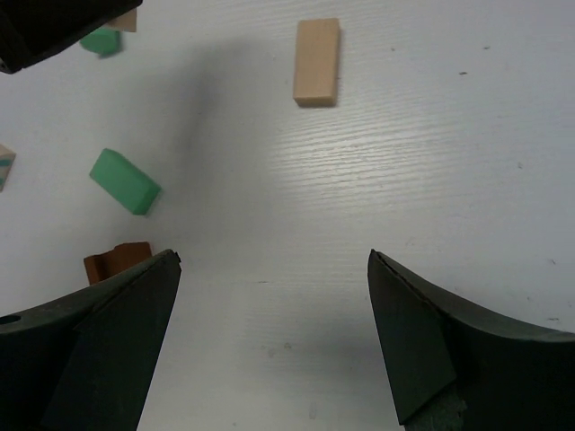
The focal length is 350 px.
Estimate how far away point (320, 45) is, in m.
0.254
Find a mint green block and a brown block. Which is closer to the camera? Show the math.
Mint green block: pixel (114, 172), depth ~ 30.0 cm
Brown block: pixel (318, 35), depth ~ 25.4 cm
Comparison: 25.4 < 30.0
Answer: brown block
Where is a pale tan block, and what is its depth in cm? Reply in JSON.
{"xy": [127, 22], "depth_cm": 21.0}
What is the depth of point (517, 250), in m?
0.230
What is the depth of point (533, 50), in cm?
22.9
